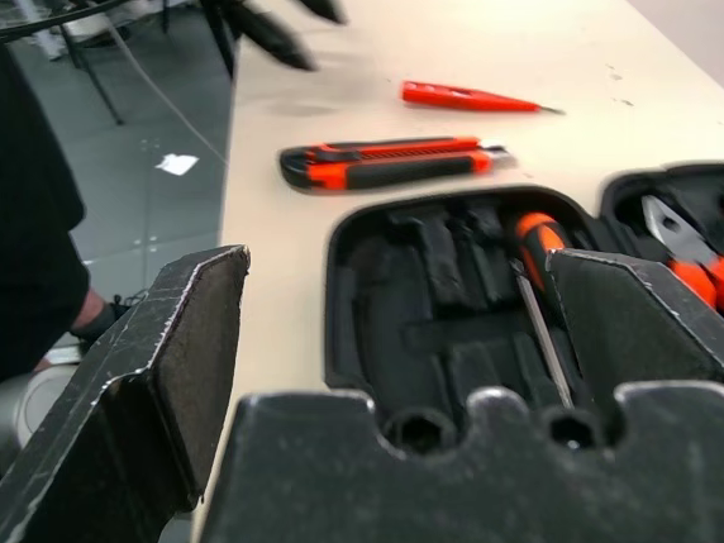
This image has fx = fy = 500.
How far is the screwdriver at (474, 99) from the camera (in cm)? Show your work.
Actual span: about 11.8 cm
Edges: (401, 90), (560, 110)
Span in the image = sqrt((560 - 401)^2 + (110 - 90)^2) = 160 px
Depth = focal length * actual span / span in the image = 500 * 11.8 / 160 = 36.9 cm
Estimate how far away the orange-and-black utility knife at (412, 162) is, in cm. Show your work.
Actual span: about 15.1 cm
Edges: (281, 169), (511, 157)
Span in the image = sqrt((511 - 281)^2 + (169 - 157)^2) = 230 px
Depth = focal length * actual span / span in the image = 500 * 15.1 / 230 = 32.8 cm
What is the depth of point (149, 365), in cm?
5.8
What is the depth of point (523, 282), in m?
0.25
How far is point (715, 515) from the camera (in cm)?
4.2
